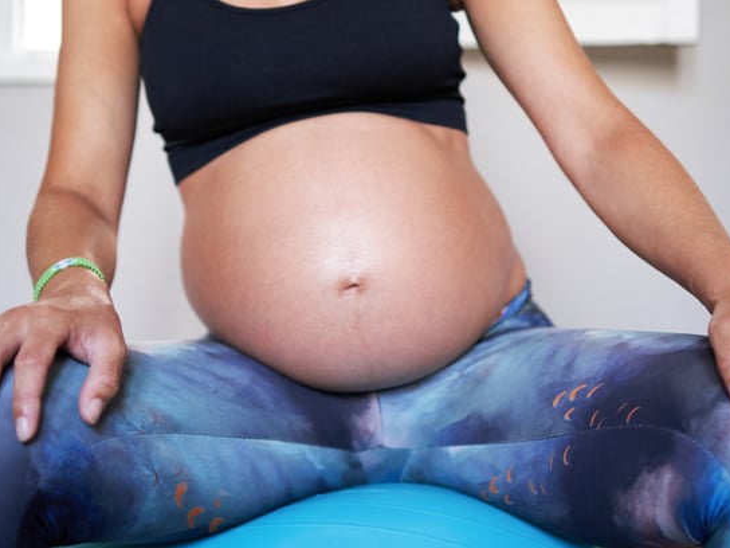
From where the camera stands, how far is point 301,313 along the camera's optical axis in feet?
3.52

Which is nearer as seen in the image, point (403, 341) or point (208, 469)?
point (208, 469)

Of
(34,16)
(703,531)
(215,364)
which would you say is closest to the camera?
(703,531)

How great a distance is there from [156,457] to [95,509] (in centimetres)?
7

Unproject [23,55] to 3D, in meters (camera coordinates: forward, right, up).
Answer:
(2.11, -0.73, 0.46)

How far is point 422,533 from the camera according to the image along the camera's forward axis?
0.93 m

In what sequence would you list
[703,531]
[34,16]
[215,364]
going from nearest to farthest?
[703,531], [215,364], [34,16]

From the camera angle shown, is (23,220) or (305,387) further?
(23,220)

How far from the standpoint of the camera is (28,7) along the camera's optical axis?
7.00 ft

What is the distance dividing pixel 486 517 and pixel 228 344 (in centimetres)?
35

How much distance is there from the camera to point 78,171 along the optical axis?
1.18m

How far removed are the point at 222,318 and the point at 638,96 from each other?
4.22 ft

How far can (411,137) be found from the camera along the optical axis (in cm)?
116

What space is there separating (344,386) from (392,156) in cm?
27

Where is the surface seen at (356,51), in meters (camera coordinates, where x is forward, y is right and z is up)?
(1.15, -0.01, 0.26)

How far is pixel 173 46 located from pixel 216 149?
13cm

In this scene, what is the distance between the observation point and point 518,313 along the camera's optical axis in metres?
1.20

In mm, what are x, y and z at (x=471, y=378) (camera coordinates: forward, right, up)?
(1100, 118, -115)

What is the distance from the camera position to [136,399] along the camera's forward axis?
0.85 meters

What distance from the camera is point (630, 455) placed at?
0.82 metres

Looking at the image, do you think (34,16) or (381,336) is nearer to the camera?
(381,336)

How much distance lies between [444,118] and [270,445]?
1.56 ft

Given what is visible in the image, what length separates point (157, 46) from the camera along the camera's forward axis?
1206 millimetres
